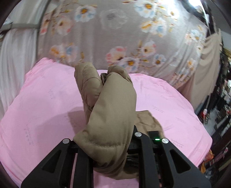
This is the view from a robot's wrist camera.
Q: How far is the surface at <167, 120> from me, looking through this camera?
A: Approximately 48.2 centimeters.
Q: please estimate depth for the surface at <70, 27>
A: Approximately 49.2 centimeters.
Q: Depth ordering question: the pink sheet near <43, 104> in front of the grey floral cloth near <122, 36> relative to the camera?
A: Yes.
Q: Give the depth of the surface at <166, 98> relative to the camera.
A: Approximately 73.7 centimeters.
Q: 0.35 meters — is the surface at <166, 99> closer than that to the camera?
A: No.
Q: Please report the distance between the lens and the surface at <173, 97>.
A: Approximately 79.3 centimeters.
